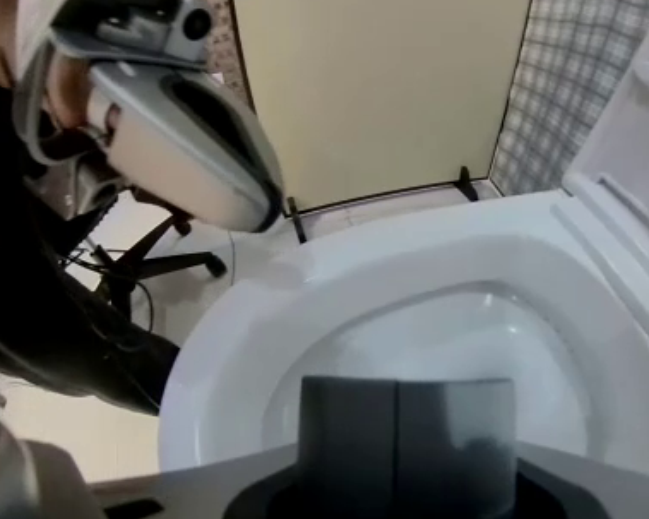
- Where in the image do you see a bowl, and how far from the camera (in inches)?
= 226,367, 7 inches
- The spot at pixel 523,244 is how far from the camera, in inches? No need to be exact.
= 9
